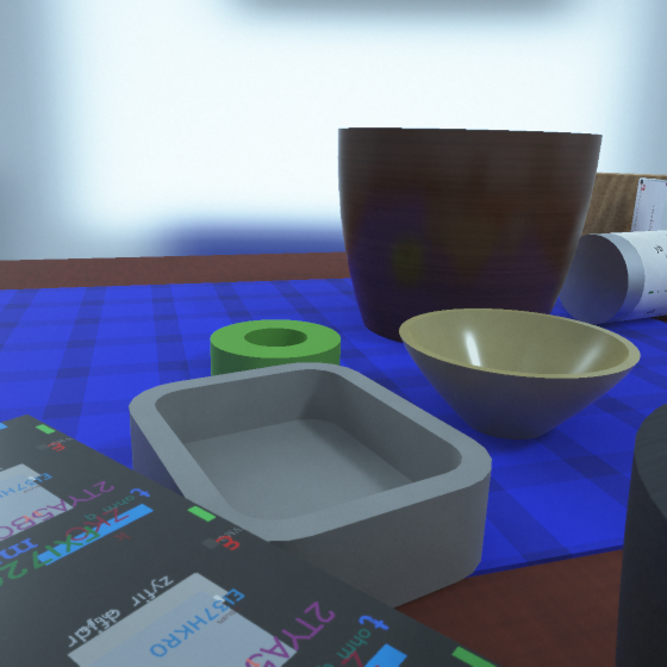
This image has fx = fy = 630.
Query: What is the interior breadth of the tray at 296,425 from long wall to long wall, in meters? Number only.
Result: 0.07
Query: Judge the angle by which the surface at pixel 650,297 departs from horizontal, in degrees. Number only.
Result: 75
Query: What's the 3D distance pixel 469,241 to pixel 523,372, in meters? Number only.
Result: 0.08
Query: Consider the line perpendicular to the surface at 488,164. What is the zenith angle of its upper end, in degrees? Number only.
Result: 88
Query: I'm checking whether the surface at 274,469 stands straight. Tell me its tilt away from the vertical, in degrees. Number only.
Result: 90
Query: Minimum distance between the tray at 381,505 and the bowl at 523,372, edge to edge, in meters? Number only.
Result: 0.02
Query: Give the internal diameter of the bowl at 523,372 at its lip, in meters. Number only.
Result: 0.09
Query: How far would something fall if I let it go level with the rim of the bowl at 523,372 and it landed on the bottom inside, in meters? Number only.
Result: 0.03
